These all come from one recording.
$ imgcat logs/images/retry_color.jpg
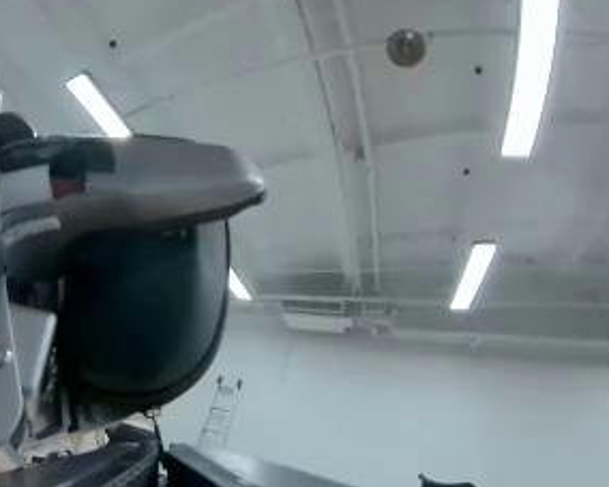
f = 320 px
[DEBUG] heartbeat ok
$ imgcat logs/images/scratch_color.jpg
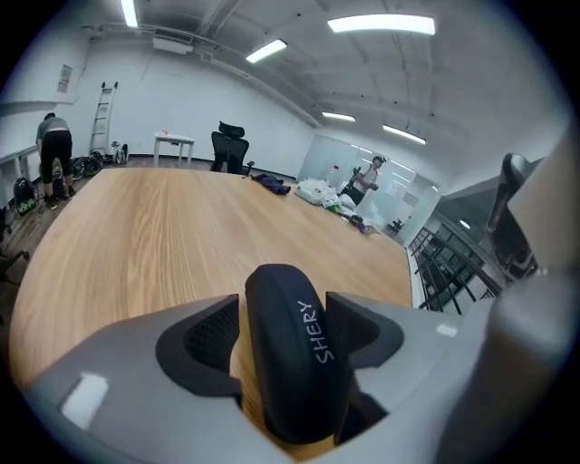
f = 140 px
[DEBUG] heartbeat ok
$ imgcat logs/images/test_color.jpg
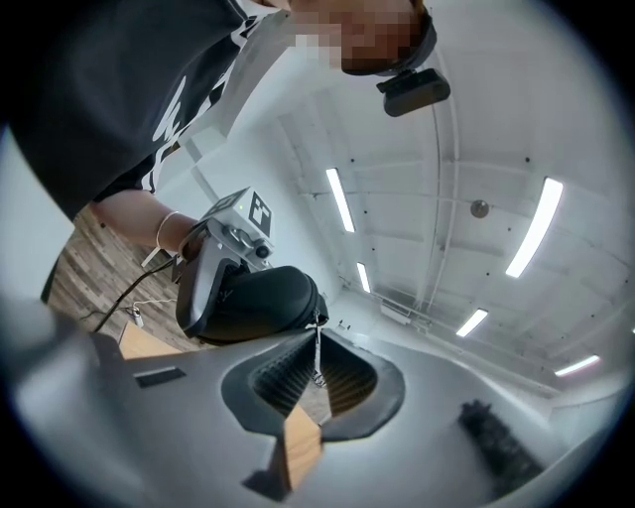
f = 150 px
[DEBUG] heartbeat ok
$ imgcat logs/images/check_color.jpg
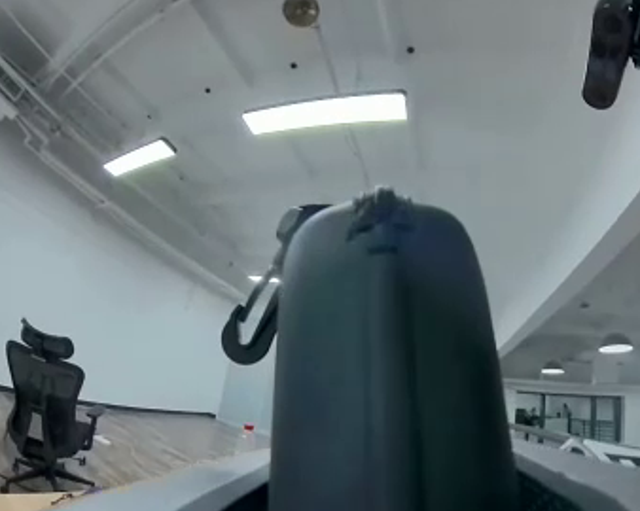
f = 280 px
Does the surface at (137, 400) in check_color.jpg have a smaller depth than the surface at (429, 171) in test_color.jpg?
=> nope
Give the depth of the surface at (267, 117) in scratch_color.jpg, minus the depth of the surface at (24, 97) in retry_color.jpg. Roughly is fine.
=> 172 centimeters
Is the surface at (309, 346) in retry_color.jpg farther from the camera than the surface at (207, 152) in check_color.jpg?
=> yep
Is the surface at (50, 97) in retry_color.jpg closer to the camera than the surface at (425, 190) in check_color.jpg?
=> yep
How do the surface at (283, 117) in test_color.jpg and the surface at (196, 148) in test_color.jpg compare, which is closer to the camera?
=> the surface at (196, 148) in test_color.jpg
